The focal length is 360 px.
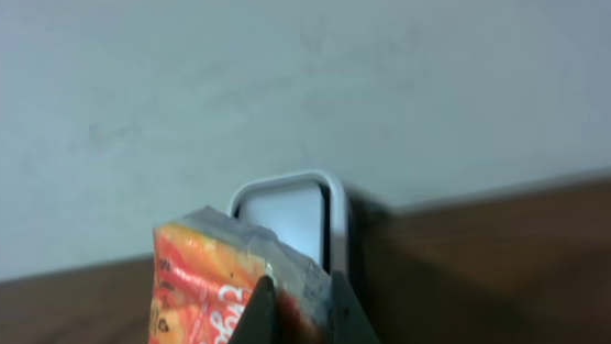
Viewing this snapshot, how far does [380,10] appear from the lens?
0.223 meters

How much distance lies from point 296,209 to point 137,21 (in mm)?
174

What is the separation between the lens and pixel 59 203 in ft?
1.213

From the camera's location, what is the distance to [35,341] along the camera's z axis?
13.79 inches

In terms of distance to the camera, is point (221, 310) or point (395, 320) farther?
point (395, 320)

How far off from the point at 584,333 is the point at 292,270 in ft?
0.647

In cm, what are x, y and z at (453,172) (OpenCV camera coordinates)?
(11.4, 0.0, 27.8)

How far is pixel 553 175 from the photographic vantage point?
10.56 inches

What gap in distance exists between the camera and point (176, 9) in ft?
0.793

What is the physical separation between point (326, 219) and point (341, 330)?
0.160 m

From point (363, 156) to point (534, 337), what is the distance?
0.158 meters

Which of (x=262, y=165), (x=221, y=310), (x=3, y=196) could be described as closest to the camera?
(x=221, y=310)

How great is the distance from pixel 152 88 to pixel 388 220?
0.224 m

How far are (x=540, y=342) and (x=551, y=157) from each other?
0.131 meters

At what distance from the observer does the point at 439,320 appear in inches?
8.98

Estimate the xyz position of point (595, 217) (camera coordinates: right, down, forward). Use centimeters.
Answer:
(19.9, 3.1, 24.7)

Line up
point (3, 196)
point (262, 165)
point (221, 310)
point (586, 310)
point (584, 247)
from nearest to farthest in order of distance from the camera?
point (221, 310) → point (586, 310) → point (584, 247) → point (262, 165) → point (3, 196)

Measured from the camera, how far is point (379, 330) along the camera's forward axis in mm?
236

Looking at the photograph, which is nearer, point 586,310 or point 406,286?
point 586,310

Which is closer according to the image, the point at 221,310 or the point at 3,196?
the point at 221,310

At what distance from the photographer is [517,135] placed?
25.5cm

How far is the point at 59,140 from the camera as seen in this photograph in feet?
1.055

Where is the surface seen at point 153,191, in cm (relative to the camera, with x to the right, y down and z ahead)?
(-14.7, 1.9, 33.9)
